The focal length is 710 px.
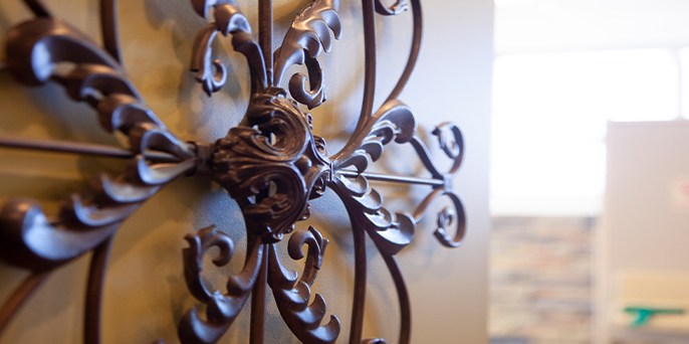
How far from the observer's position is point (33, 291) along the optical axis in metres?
0.40

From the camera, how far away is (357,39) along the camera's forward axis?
744 millimetres

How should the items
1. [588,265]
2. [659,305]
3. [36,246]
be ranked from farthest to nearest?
[588,265]
[659,305]
[36,246]

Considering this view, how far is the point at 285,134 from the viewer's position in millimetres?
556

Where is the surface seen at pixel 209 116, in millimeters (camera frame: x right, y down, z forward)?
(-105, -43, 553)

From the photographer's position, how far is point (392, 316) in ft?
2.64

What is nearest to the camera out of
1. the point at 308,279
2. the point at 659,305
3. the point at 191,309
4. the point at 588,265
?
the point at 191,309

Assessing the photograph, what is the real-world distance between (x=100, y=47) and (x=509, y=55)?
3223 millimetres

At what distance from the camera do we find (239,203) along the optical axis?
545mm

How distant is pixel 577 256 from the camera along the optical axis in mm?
3258

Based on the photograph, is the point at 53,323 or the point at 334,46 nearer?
the point at 53,323

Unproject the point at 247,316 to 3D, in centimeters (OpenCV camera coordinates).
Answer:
(-8, 12, 59)

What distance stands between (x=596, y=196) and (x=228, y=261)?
9.96ft

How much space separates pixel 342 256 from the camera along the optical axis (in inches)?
28.3

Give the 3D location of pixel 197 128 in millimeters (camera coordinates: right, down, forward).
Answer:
(-112, -33, 541)

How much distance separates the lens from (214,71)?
0.52 meters

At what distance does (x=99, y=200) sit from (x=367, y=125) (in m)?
0.33

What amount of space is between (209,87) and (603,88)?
3188mm

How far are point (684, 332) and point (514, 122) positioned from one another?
178 cm

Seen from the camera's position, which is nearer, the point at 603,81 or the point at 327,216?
the point at 327,216

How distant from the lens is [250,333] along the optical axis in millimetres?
569

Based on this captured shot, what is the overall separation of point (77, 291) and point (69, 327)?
0.07 feet

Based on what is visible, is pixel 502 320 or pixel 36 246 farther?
pixel 502 320
